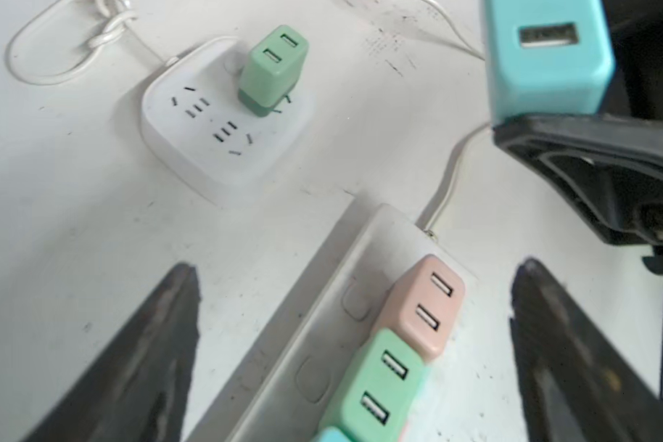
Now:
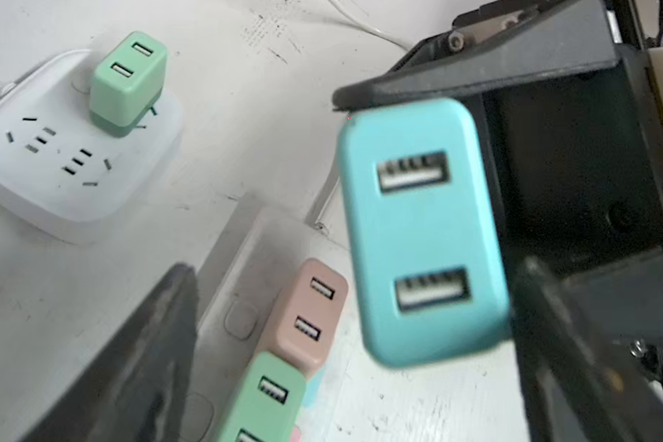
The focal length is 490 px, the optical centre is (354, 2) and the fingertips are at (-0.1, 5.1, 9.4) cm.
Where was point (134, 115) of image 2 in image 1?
[275, 99]
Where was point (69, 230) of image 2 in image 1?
[213, 190]
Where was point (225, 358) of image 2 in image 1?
[341, 333]
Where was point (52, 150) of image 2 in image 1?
[206, 118]
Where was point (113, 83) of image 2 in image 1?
[265, 66]
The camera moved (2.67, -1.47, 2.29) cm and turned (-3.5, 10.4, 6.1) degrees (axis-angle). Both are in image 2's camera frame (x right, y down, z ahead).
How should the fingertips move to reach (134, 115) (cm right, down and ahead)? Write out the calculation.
Same point in image 1: (275, 99)
Lens distortion: small
Corrected for the turn = (275, 99) rotated by (3.5, -10.4, -6.1) degrees = (191, 85)
Shift in x = 191 − 134 = 57 px
Pixels from centre = 191 − 354 = -163 px
Depth = (focal length × move right − pixels from centre × move ahead) ÷ shift = (490 × 2.67 − (-163) × 2.29) ÷ 57 = (1308.3 − (-373.27)) ÷ 57 = 1681.57 ÷ 57 = 29.5 cm
Right of the camera ≈ -13.2 cm
Down from the camera ≈ 6.4 cm
Offset = (right, down, depth) − fingertips = (-13.2, 6.4, 29.5) − (-0.1, 5.1, 9.4) = (-13.1, 1.3, 20.1) cm
If I closed now, would that point be between the fingertips? no
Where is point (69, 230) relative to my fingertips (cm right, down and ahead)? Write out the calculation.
Same point in image 1: (213, 190)
Lens distortion: small
Corrected for the turn = (213, 190) rotated by (3.5, -10.4, -6.1) degrees = (136, 187)
Shift in x = 136 − 69 = 67 px
Pixels from centre = 136 − 354 = -218 px
Depth = (focal length × move right − pixels from centre × move ahead) ÷ shift = (490 × 2.67 − (-218) × 2.29) ÷ 67 = (1308.3 − (-499.22)) ÷ 67 = 1807.52 ÷ 67 = 27.0 cm
Right of the camera ≈ -15.7 cm
Down from the camera ≈ 11.7 cm
Offset = (right, down, depth) − fingertips = (-15.7, 11.7, 27.0) − (-0.1, 5.1, 9.4) = (-15.6, 6.6, 17.6) cm
If I closed now, would that point be between the fingertips? no
